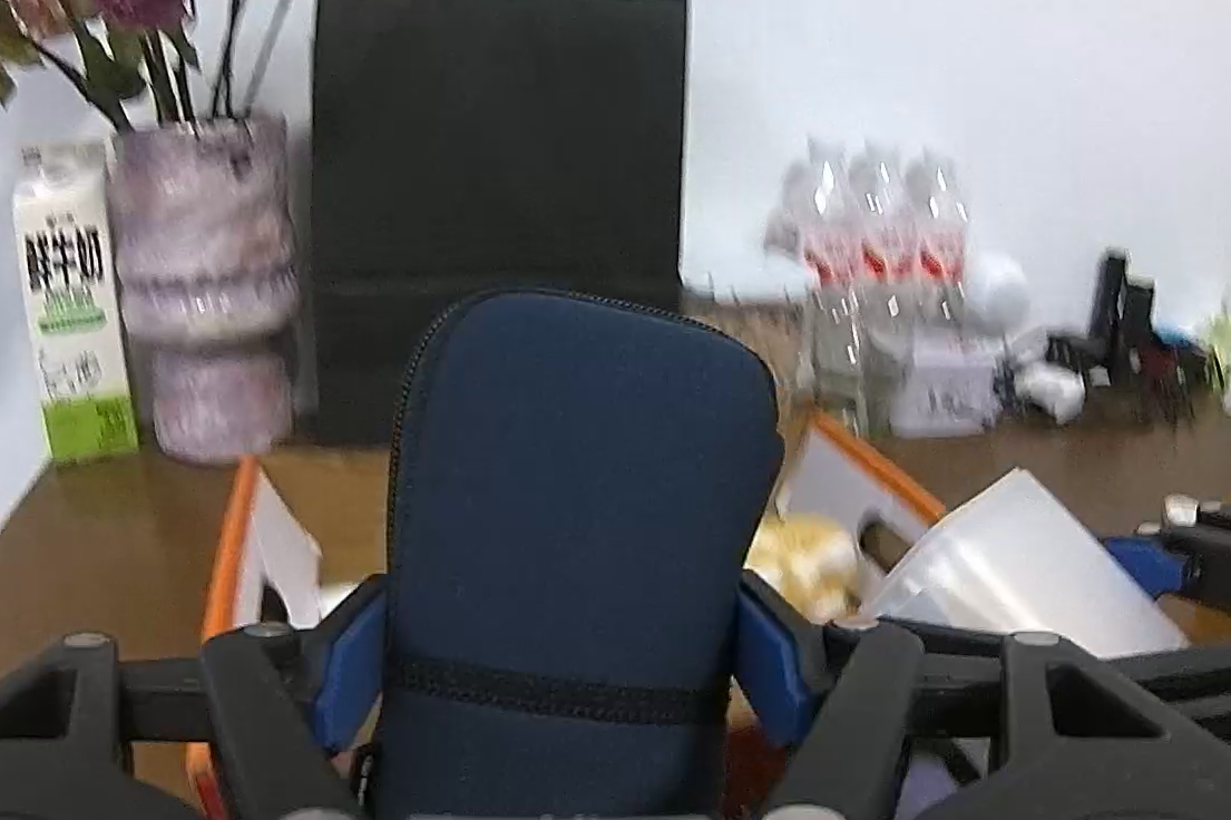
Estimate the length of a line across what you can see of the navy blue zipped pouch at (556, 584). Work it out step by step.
Physical span: about 5.9 cm
Opposite edges: (388, 551), (736, 620)
Apparent span = sqrt((736 - 388)^2 + (620 - 551)^2) = 355 px
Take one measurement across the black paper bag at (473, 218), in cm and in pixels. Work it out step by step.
Physical span: about 25.0 cm
Opposite edges: (311, 215), (681, 223)
Apparent span = sqrt((681 - 311)^2 + (223 - 215)^2) = 370 px
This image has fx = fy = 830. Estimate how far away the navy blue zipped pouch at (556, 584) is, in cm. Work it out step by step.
Distance from the camera = focal length * physical span / apparent span = 830 * 5.9 / 355 = 13.8 cm
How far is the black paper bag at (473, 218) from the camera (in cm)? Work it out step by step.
Distance from the camera = focal length * physical span / apparent span = 830 * 25.0 / 370 = 56.1 cm
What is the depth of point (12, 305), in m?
0.601
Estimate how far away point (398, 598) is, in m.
0.129
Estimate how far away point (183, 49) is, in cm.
44.1
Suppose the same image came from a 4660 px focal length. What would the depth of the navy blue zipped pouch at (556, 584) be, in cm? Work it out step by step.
Distance from the camera = focal length * physical span / apparent span = 4660 * 5.9 / 355 = 77.4 cm
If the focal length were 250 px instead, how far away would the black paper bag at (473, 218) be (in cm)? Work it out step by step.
Distance from the camera = focal length * physical span / apparent span = 250 * 25.0 / 370 = 16.9 cm
